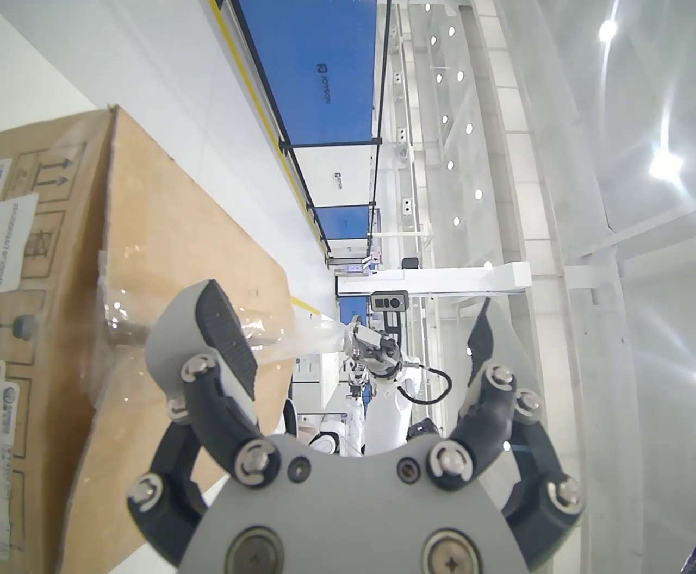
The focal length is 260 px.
Q: Which has more distance from the camera: pixel (290, 137) or pixel (263, 141)?
[A] pixel (263, 141) [B] pixel (290, 137)
A: B
Q: Could you work out the distance between pixel (349, 468) and pixel (289, 164)?
[A] 12.1 ft [B] 2.9 ft [C] 4.6 ft [D] 7.5 ft
A: A
Q: Give me the depth of pixel (349, 468).
A: 0.2 ft
Q: What is the distance between pixel (149, 149) and pixel (263, 141), measured point to point?
[A] 14.7 ft [B] 9.1 ft [C] 23.7 ft [D] 38.2 ft
A: B
Q: What is the depth separation between pixel (156, 184) and pixel (425, 174), the farther of the two?
[A] 13.3 ft [B] 27.8 ft [C] 3.1 ft [D] 6.4 ft
A: B
Q: Is the separation between pixel (149, 149) and the camera under 0.2 ft?
[A] No [B] Yes
A: A
Q: Judging from the image, how far is pixel (156, 184) from pixel (290, 137)?
[A] 6.7 ft [B] 10.6 ft
A: B
Q: From where this photo was taken, how far away is pixel (289, 164)?
[A] 10.8 ft [B] 6.4 ft
A: A
